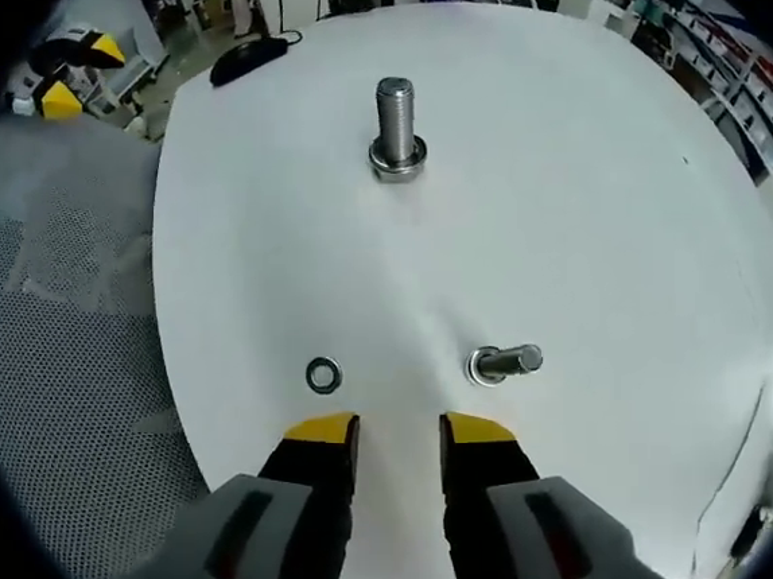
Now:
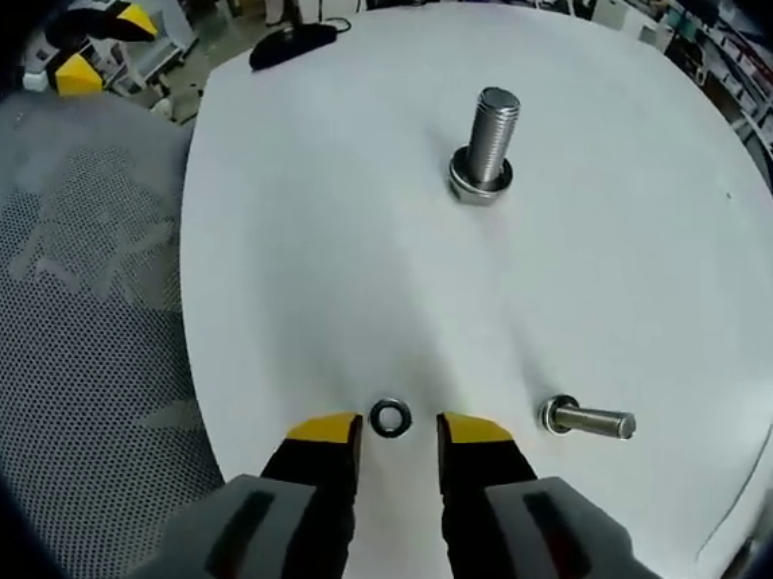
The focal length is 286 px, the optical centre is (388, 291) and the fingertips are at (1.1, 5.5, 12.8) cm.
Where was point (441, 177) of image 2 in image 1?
[365, 163]
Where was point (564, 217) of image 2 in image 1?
[486, 184]
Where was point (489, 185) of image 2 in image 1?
[406, 162]
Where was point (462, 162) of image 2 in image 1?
[381, 147]
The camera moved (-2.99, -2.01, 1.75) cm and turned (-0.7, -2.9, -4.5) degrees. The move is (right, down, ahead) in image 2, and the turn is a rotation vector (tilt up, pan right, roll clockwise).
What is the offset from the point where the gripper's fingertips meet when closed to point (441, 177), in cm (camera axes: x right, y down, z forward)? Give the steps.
Same point in image 1: (365, 163)
Lens distortion: too large to triangulate
Estimated depth ≈ 16.2 cm
Right of the camera ≈ 3.2 cm
Down from the camera ≈ -7.0 cm
From the fingertips = (right, down, depth) - fingertips = (3.2, -7.0, 16.2) - (1.1, 5.5, 12.8) = (2.1, -12.5, 3.4) cm
Between the fingers? no
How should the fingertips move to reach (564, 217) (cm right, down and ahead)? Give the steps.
Same point in image 1: (486, 184)
Lens distortion: too large to triangulate
Estimated depth ≈ 14.7 cm
Right of the camera ≈ 10.8 cm
Down from the camera ≈ -4.6 cm
From the fingertips = (right, down, depth) - fingertips = (10.8, -4.6, 14.7) - (1.1, 5.5, 12.8) = (9.7, -10.1, 1.9) cm
Between the fingers? no
